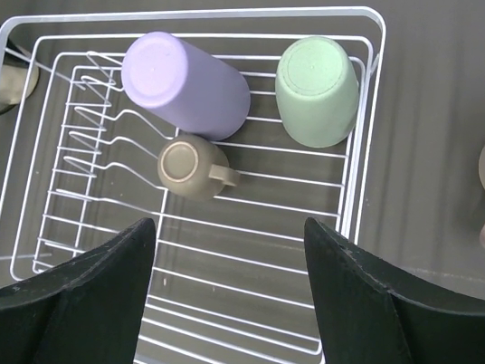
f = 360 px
(1) What left-right shift would put the TCP in line with the mint-green cup at pixel (315, 91)?
A. left 2.5 in
B. right 2.5 in
Solution: B. right 2.5 in
(2) How far to go forward till I'm level with the mint-green cup at pixel (315, 91)?
A. 3.2 in
B. 9.1 in
C. 5.4 in
Solution: C. 5.4 in
(3) If the gripper were to line up with the rack at pixel (192, 16), would it shift left or right?
A. left
B. right
Solution: A. left
(4) Along the direction of approach, how far does the rack at pixel (192, 16) lie ahead of the tips?
A. 5.4 in
B. 3.2 in
C. 1.9 in
D. 9.1 in
Solution: D. 9.1 in
